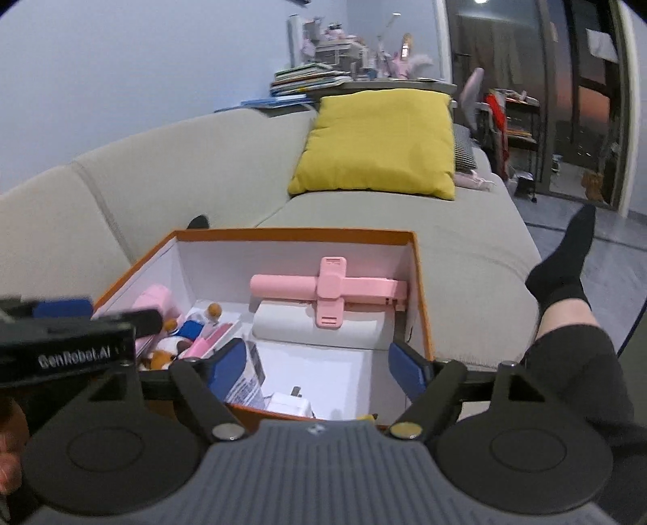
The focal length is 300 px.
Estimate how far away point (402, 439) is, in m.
0.054
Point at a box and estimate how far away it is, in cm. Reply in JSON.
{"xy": [212, 265], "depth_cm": 35.6}
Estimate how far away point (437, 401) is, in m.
0.068
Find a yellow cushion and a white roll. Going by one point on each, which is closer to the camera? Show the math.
Yellow cushion: pixel (389, 139), depth: about 71.8 cm
White roll: pixel (367, 327), depth: about 29.9 cm
Depths: 29.9 < 71.8
Closer to the camera: white roll
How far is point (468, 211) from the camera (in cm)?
61.0
